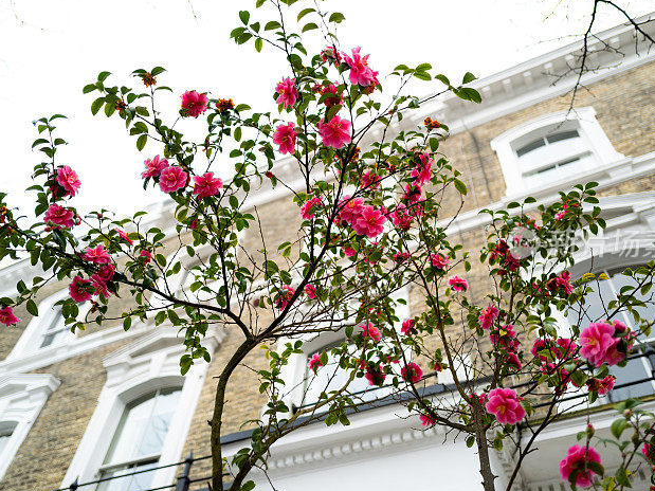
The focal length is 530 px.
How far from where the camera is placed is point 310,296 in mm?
5150

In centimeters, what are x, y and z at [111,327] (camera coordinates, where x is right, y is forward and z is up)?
(-513, 1249, -195)

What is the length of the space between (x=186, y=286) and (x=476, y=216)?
729 cm

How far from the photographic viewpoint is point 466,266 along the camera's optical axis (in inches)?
211

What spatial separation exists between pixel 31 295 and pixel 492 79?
34.0ft

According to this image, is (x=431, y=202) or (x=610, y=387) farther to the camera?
(x=431, y=202)

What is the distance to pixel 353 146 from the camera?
4.29 meters

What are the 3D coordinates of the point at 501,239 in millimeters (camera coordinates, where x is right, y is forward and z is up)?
(1700, 5190, 58)

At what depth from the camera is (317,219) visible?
451 centimetres

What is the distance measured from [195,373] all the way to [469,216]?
5878mm

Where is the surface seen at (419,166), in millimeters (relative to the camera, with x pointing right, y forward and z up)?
(835, 4792, 716)

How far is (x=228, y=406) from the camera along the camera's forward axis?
8.90 meters

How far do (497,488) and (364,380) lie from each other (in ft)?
10.3

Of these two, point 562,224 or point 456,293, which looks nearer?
point 562,224

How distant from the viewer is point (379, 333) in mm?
5255

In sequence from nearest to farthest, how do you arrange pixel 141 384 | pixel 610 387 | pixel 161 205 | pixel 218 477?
pixel 218 477
pixel 610 387
pixel 141 384
pixel 161 205

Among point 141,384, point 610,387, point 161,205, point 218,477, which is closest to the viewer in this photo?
point 218,477

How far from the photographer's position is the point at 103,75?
3.86m

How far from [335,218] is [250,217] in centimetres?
79

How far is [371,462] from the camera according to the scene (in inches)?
227

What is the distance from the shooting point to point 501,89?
1180 cm

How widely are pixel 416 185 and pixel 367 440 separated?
2.90 metres

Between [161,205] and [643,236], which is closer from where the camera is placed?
[643,236]
